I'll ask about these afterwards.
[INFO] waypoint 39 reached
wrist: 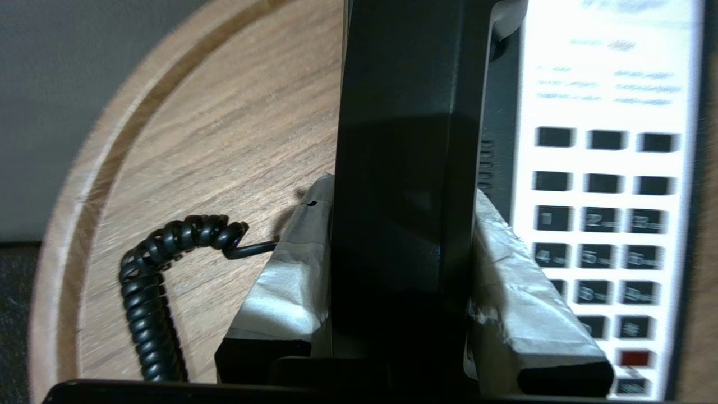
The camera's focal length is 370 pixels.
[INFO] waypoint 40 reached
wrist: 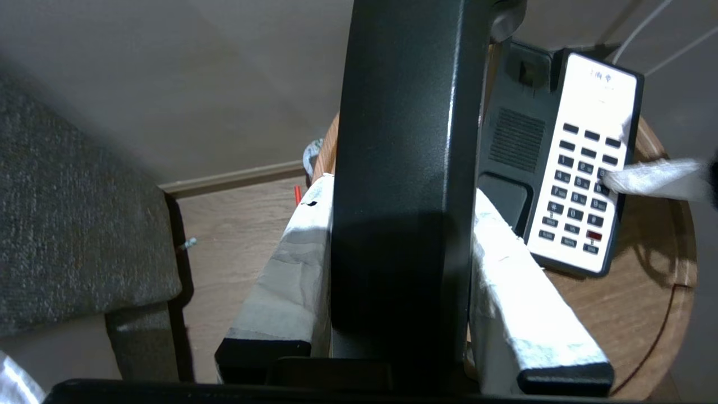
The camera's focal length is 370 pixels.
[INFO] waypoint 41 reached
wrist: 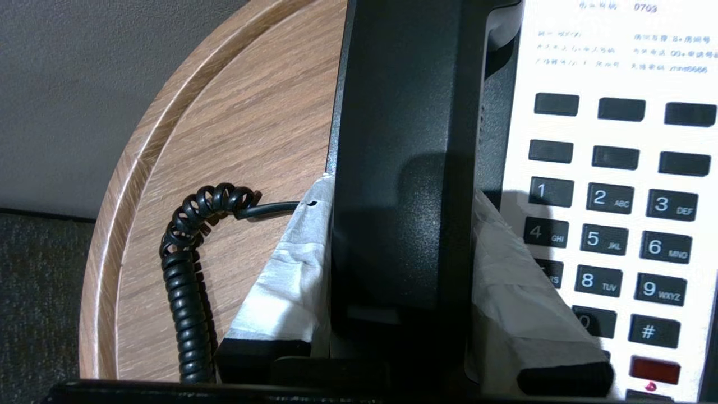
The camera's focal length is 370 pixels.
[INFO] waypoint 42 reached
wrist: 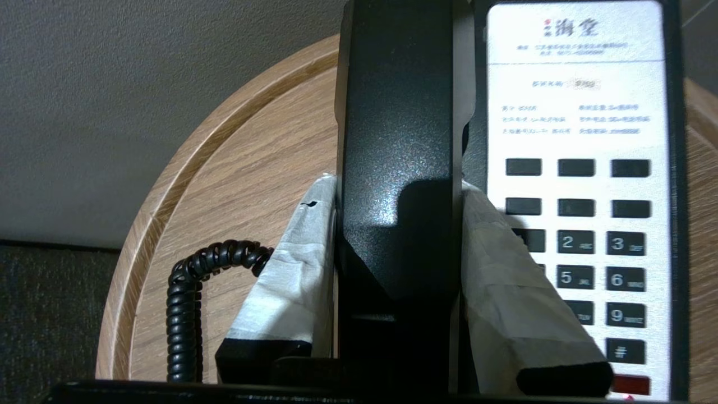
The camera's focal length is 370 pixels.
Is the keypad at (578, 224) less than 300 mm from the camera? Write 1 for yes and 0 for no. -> 1
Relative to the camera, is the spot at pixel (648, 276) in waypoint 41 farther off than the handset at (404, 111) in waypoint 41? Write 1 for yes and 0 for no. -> 1
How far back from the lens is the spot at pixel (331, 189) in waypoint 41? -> 107 mm
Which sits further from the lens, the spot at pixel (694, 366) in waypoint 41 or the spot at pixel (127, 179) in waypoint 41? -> the spot at pixel (127, 179) in waypoint 41
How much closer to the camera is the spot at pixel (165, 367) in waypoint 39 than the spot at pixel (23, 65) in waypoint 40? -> 237 mm
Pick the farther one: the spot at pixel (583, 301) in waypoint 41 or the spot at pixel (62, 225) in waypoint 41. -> the spot at pixel (62, 225) in waypoint 41
